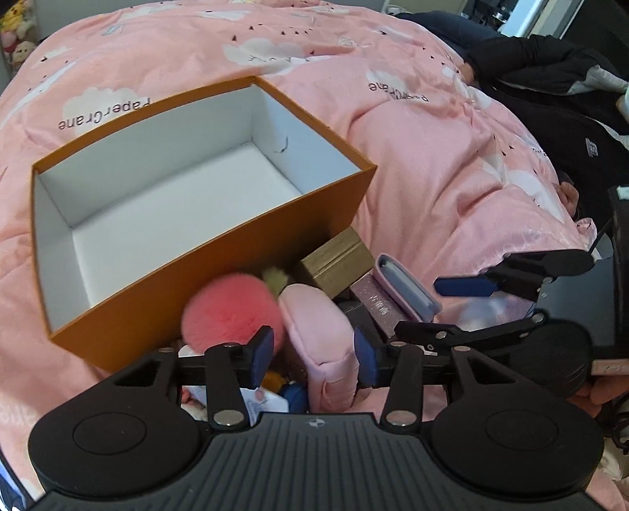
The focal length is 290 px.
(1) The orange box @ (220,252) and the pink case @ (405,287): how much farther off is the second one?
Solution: Approximately 3.6 centimeters.
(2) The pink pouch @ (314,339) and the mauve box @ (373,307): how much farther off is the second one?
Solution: Approximately 4.8 centimeters.
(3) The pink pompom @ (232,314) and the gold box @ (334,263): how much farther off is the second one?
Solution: Approximately 5.3 centimeters.
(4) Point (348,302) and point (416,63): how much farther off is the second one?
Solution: Approximately 35.7 centimeters.
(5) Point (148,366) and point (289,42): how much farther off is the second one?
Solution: Approximately 43.4 centimeters.
